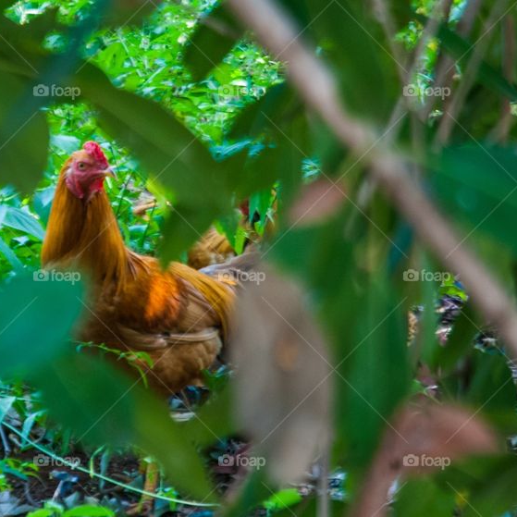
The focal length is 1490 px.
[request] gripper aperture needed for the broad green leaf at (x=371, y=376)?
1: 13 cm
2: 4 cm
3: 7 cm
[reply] 2
